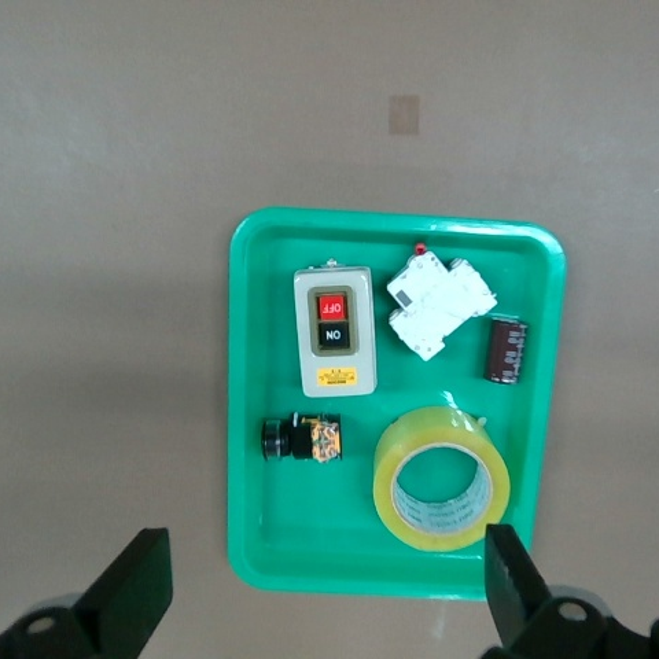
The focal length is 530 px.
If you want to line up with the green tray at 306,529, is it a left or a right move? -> Looks like left.
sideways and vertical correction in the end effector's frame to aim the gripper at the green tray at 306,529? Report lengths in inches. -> It's 1.7 in left and 5.7 in down in the gripper's frame.
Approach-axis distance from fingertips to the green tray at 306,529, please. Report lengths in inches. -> Roughly 12.4 in ahead of the tips.
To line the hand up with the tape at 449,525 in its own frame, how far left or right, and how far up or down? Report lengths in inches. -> The sideways and vertical offset from the gripper's axis to the tape at 449,525 is 3.2 in right and 4.8 in down.
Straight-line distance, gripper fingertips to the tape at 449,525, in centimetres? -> Approximately 31.3 cm.
